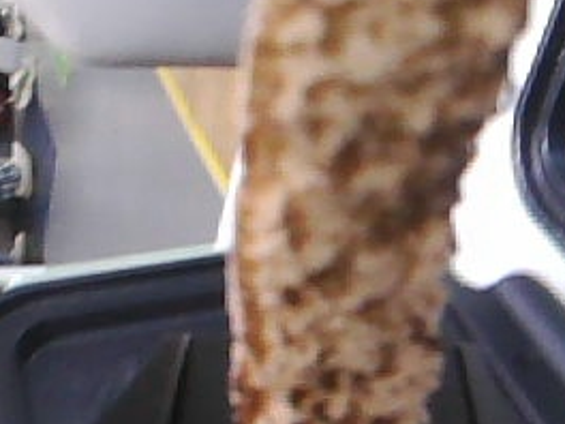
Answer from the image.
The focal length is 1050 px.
Could you estimate how far the spot at <298, 403> is from the camera?
Answer:
0.084 m
farther from camera: the spot at <429, 213> or the spot at <210, 296>?
Answer:
The spot at <210, 296>
From this vantage point, how far off is the spot at <341, 170>?
Answer:
0.070 m
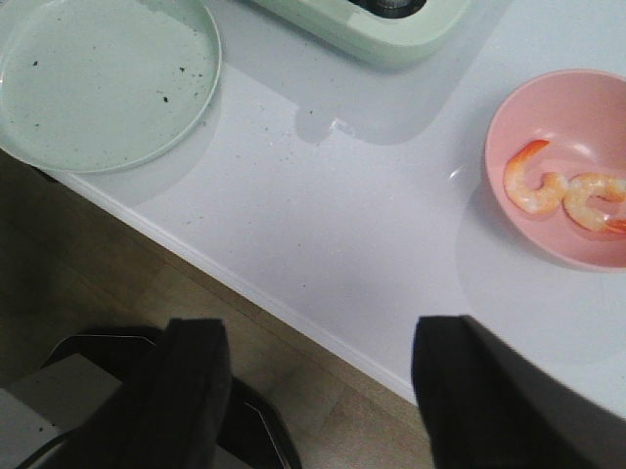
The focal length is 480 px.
Could you estimate how far the spot at <518, 311> is from the camera?
Answer:
0.329 m
farther from camera: the spot at <495, 164> or the spot at <363, 444>?
Answer:
The spot at <363, 444>
From this vantage point, how far off is the spot at <51, 125>?
Answer:
0.363 m
